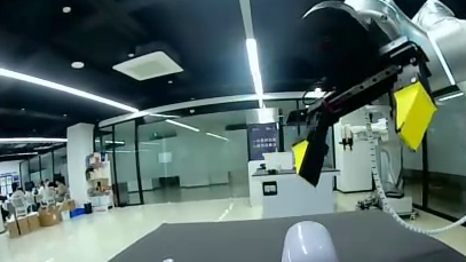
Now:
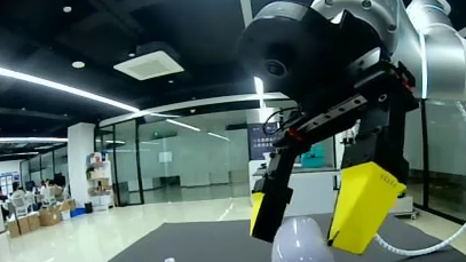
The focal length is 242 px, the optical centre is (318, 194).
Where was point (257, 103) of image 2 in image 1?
[256, 103]
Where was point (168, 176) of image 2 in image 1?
[168, 177]
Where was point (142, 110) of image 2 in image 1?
[141, 110]
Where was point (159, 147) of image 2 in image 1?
[159, 147]
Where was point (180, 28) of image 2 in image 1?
[179, 28]
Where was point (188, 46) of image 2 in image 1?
[187, 46]
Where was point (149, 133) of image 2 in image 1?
[148, 133]
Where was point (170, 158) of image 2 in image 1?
[169, 158]
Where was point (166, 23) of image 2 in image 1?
[165, 23]
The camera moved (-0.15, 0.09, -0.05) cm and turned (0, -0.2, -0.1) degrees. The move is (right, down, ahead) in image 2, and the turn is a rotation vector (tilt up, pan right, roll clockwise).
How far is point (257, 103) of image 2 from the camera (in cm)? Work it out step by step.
In image 1: (256, 103)
Lens distortion: too large to triangulate
Depth by eye ≈ 478.6 cm
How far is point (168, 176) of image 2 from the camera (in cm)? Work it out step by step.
In image 1: (168, 177)
Lens distortion: too large to triangulate
Depth by eye ≈ 457.4 cm
